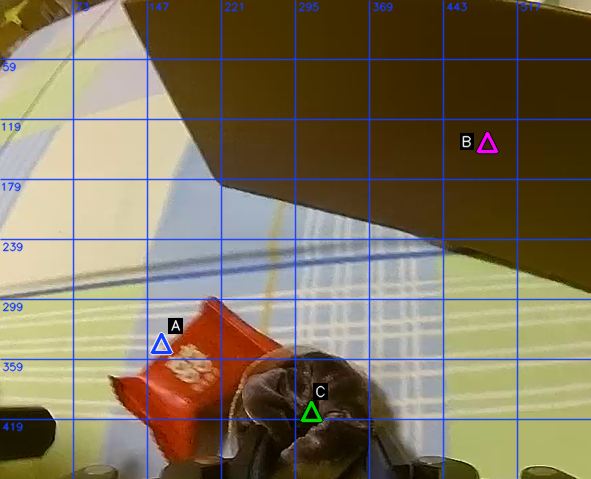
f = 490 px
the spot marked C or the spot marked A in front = spot marked C
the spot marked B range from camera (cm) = 15
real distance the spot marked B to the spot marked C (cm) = 10
